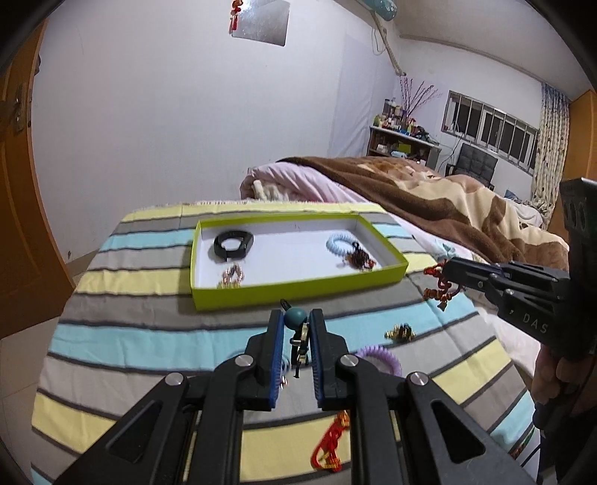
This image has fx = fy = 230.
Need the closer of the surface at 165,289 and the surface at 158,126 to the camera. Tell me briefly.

Should be the surface at 165,289.

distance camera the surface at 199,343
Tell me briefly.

It's roughly 19.8 cm from the lens.

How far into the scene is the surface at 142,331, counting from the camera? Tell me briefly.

I'd say 19.2 cm.

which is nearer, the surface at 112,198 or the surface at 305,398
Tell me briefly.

The surface at 305,398 is nearer the lens.

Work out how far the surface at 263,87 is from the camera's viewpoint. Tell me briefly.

113.7 cm from the camera.

